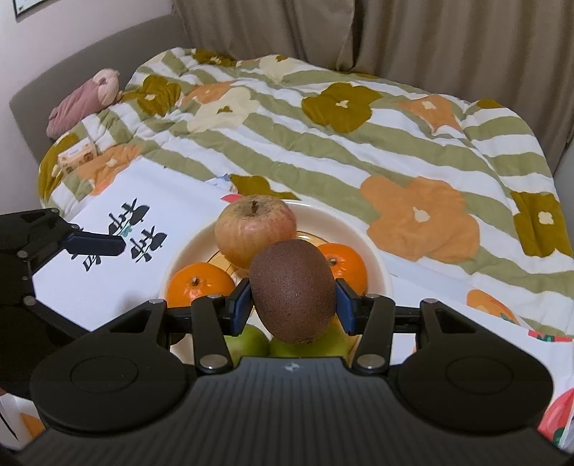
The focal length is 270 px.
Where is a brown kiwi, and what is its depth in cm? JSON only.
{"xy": [291, 280], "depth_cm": 12.3}
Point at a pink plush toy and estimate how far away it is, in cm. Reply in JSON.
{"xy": [100, 91], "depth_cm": 79.2}
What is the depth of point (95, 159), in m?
0.757
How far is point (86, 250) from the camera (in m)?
0.158
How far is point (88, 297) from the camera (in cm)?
24.7
